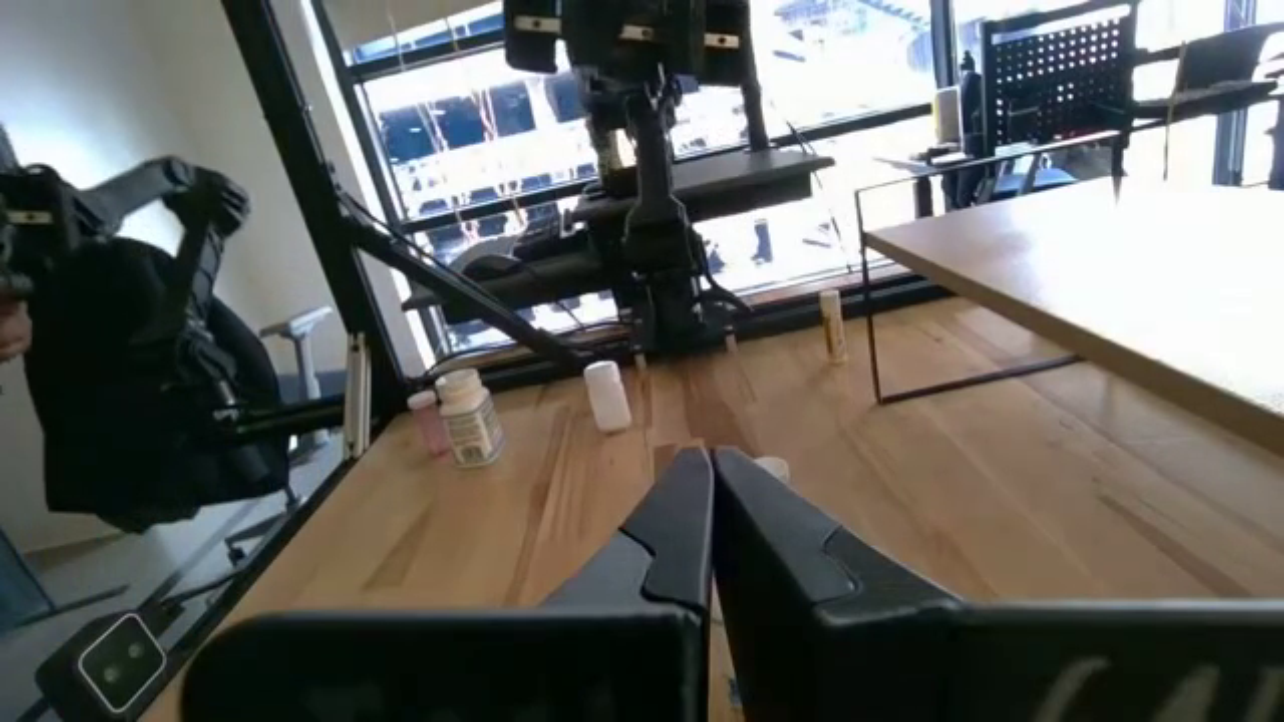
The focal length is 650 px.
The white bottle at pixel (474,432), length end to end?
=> about 8.8 centimetres
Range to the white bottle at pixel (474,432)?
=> about 58.5 centimetres
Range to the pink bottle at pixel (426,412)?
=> about 63.0 centimetres
